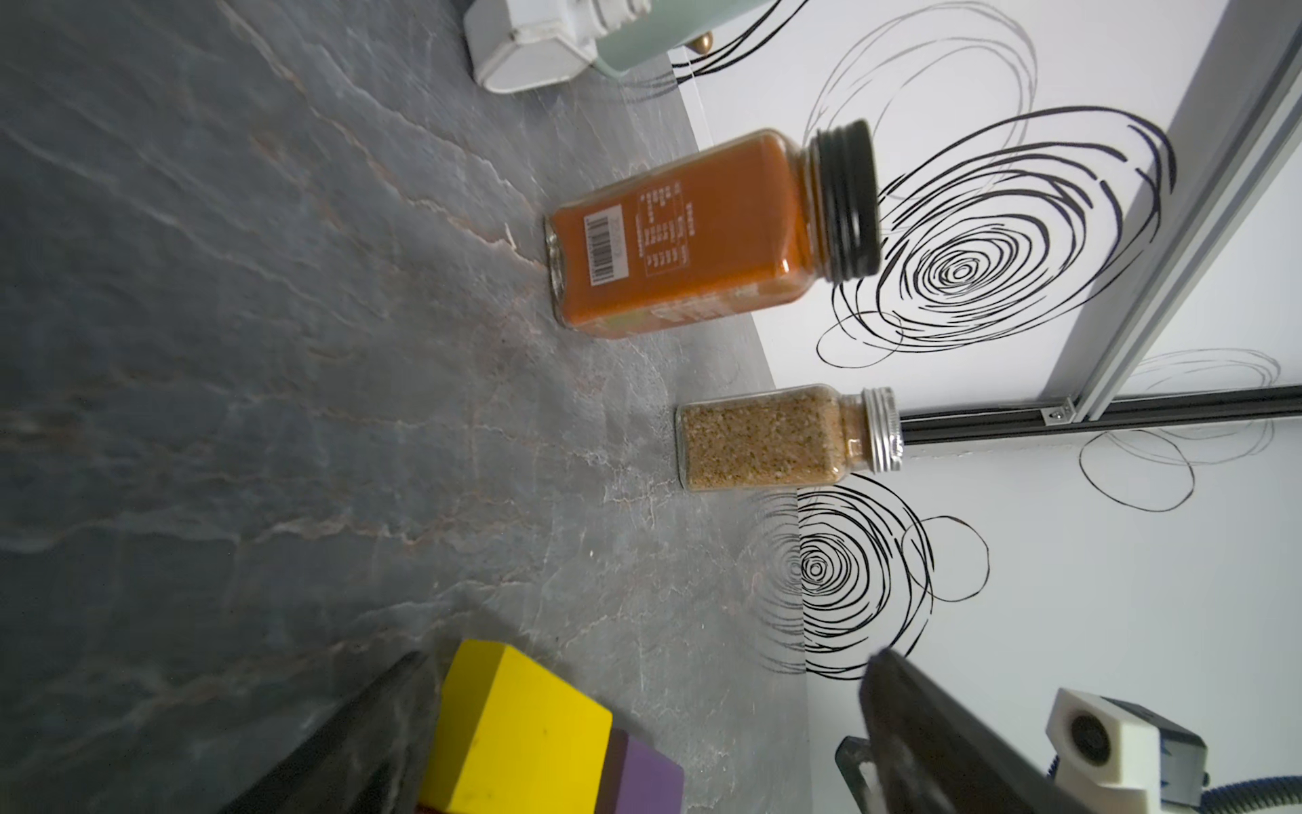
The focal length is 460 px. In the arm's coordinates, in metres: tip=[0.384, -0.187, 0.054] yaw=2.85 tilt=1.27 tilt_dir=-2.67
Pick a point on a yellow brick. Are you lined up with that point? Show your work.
Yellow brick: at (515, 732)
Where the gripper would land, going straight down: (512, 654)
Gap right in the picture ≈ 0.003 m
Gap up in the picture ≈ -0.016 m
Picture right, in the arm's axes = (cos(yaw), sin(yaw)) = (cos(2.85), sin(2.85)) = (-0.958, 0.287)
Picture up, in the arm's axes = (-sin(yaw), cos(yaw)) = (-0.287, -0.958)
Move = gap right × picture right + gap up × picture up = 0.003 × (-0.958, 0.287) + (-0.016) × (-0.287, -0.958) = (0.002, 0.016) m
New position = tip + move = (0.384, -0.187) + (0.002, 0.016) = (0.386, -0.171) m
Length of the move = √(0.002² + 0.016²) = 0.016 m
Lined up (within 0.02 m)? 0.016 < 0.02, so yes
